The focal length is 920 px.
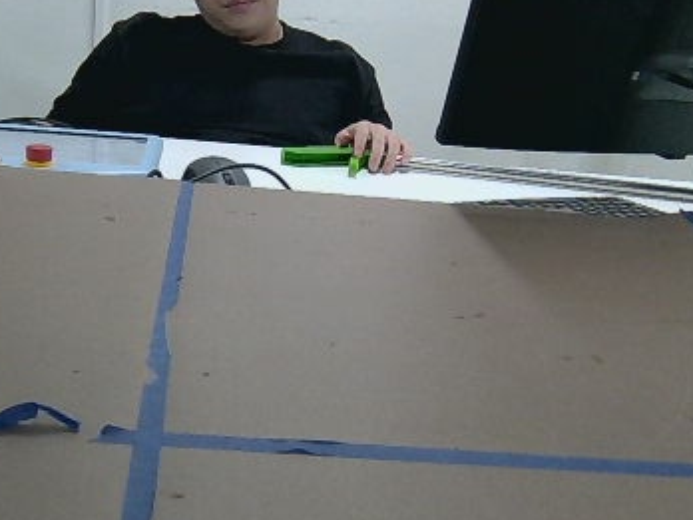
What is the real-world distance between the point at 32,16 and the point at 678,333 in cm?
228.1

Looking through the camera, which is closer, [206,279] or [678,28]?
[206,279]

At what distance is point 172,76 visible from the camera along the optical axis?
1.54m

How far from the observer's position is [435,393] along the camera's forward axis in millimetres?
405

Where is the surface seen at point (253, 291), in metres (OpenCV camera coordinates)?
(-0.050, 0.017, 0.498)

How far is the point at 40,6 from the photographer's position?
2.43m

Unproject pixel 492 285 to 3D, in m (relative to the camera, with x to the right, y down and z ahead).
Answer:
(0.086, 0.016, 0.558)

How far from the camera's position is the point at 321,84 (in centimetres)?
157.5

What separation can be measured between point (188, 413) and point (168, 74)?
126.8 cm

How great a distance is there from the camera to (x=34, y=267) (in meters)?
0.49

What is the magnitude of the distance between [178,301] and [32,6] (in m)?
2.21

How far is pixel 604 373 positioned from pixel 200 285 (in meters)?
0.21

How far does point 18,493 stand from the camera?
28.9 cm

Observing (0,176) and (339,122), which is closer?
(0,176)

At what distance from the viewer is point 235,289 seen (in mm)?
498

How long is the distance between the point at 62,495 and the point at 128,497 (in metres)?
0.02

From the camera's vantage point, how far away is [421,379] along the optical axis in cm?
41.7

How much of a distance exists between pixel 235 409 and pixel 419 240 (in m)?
0.29

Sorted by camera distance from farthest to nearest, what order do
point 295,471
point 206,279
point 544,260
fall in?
point 544,260
point 206,279
point 295,471

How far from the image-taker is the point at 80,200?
0.62 metres

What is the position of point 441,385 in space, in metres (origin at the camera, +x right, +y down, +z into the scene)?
(0.042, 0.056, 0.415)

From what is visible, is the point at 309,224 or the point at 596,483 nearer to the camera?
the point at 596,483

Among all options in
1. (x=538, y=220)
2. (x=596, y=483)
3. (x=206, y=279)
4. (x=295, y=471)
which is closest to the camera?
(x=295, y=471)
